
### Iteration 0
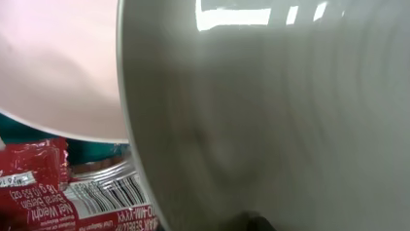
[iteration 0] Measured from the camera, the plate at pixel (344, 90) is 0.094 metres away.

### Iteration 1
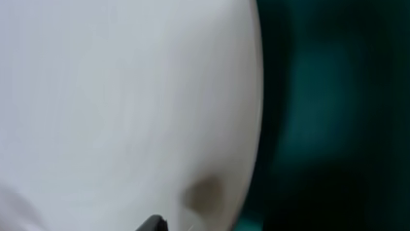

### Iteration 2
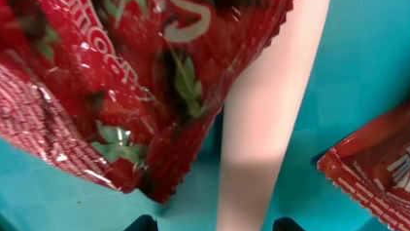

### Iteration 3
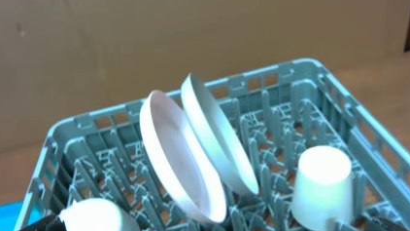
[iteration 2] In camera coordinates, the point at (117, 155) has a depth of 0.070 metres.
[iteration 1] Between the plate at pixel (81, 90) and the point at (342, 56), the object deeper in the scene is the plate at pixel (81, 90).
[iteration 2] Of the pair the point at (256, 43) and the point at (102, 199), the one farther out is the point at (102, 199).
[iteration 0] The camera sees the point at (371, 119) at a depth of 0.095 metres.
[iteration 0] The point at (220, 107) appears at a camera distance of 0.089 metres.
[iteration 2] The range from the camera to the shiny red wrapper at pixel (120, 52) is 0.065 metres.
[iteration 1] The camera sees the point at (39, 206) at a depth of 0.137 metres.
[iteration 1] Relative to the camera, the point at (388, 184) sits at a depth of 0.084 metres.
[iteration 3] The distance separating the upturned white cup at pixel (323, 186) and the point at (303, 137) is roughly 0.204 metres.
